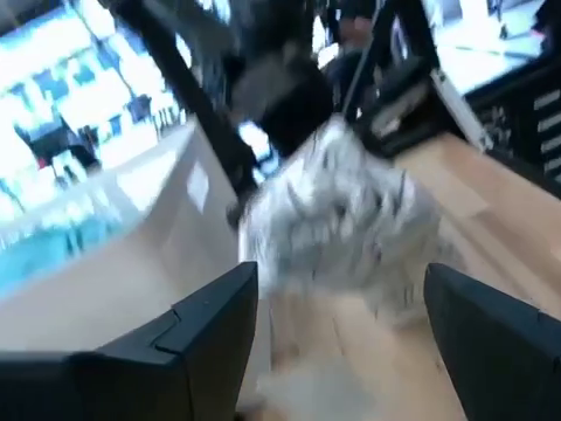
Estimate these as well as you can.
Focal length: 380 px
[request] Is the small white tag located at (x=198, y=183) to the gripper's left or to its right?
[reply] Left
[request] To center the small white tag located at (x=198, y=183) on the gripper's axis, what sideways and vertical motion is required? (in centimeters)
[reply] Left by 12.3 cm, down by 4.5 cm
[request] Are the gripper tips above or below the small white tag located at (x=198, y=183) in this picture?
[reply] Below
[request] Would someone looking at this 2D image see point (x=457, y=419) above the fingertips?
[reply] No
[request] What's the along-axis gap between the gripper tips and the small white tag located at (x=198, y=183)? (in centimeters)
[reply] 27.1 cm
